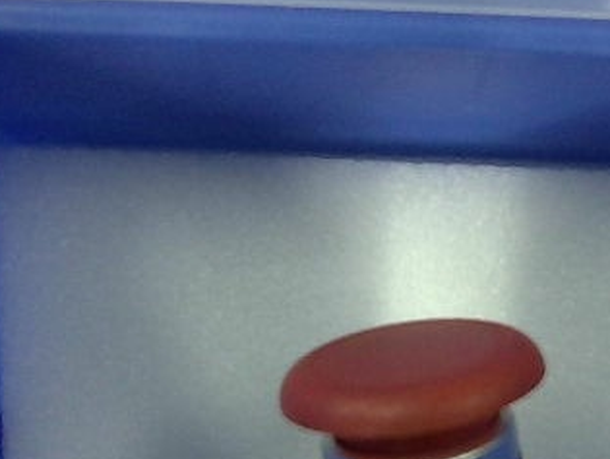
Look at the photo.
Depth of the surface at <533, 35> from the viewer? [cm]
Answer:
13.5 centimeters
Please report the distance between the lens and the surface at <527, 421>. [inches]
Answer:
7.2 inches
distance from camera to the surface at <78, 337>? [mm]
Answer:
185 millimeters
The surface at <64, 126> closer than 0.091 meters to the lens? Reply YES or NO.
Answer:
NO
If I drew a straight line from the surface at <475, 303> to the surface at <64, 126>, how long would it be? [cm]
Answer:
8.6 centimeters
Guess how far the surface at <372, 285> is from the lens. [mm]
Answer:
181 millimeters
